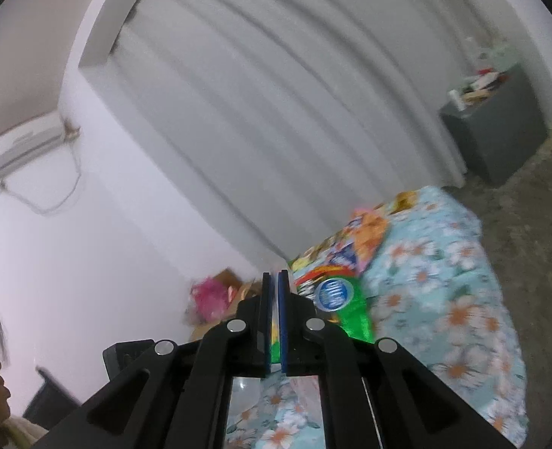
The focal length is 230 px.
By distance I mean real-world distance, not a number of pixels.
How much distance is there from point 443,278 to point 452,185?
44.72 inches

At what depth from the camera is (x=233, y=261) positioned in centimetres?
145.9

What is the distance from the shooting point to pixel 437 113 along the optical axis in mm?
928

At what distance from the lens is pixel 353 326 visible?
300 mm

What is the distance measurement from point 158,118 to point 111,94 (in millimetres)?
485

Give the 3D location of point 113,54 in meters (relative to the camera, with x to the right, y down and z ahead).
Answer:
(-1.286, -1.346, 1.128)

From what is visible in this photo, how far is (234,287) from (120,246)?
0.867 metres

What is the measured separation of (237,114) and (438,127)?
1090mm

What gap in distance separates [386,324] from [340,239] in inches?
11.28

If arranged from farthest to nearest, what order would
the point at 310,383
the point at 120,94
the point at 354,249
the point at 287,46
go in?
the point at 120,94, the point at 287,46, the point at 354,249, the point at 310,383

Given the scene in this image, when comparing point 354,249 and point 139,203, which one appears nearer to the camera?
point 354,249

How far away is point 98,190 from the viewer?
1.407 metres

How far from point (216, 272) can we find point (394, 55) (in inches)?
67.34

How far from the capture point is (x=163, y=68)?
112.5cm

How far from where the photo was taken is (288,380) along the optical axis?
336 millimetres

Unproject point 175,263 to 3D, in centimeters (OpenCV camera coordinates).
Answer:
(-74.4, 29.1, 160.7)

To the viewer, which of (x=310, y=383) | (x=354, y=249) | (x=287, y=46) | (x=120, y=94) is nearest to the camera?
(x=310, y=383)

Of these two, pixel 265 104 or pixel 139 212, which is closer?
pixel 265 104

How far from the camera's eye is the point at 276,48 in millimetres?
947

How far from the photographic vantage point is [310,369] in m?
0.066

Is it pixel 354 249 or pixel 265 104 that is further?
pixel 265 104

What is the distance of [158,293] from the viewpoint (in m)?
1.438

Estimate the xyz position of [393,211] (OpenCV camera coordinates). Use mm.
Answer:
(276, -30, 499)
